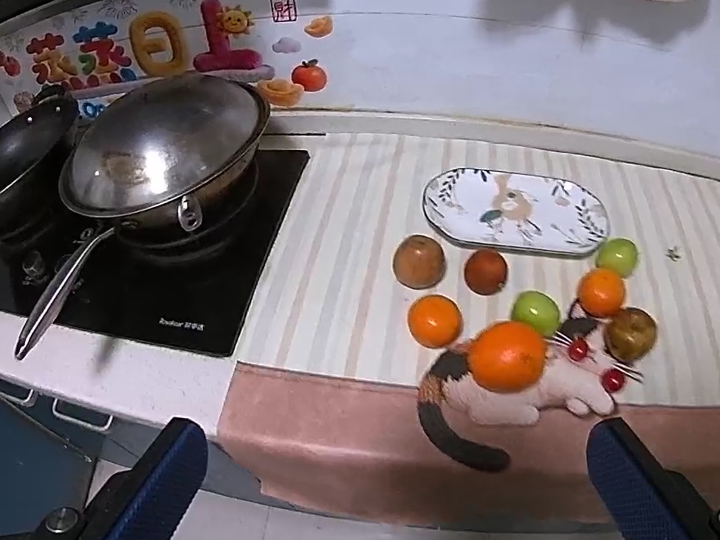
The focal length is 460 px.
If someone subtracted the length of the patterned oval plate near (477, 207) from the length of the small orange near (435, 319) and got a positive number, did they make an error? yes
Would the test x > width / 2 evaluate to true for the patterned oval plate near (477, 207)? yes
